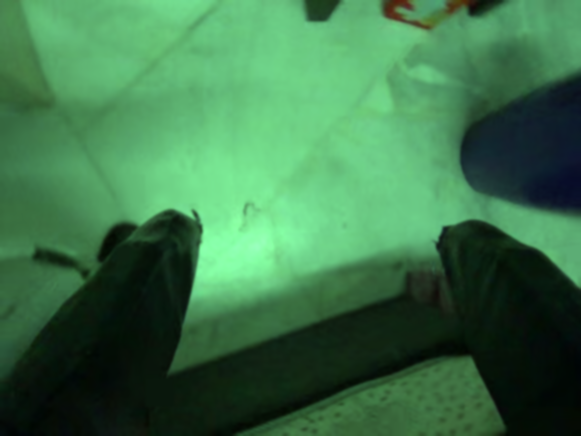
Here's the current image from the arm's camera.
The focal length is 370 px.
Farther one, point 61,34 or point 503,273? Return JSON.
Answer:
{"answer": "point 61,34"}
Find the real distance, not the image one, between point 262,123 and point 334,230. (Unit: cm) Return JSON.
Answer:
{"answer_cm": 22.9}
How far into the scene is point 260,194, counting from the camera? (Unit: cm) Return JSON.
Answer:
{"answer_cm": 62.7}
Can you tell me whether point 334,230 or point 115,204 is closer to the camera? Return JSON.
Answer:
{"answer": "point 115,204"}
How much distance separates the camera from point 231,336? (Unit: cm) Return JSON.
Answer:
{"answer_cm": 63.0}
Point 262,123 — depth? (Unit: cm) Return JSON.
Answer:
{"answer_cm": 61.7}
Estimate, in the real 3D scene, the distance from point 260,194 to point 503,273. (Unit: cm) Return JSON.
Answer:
{"answer_cm": 56.4}
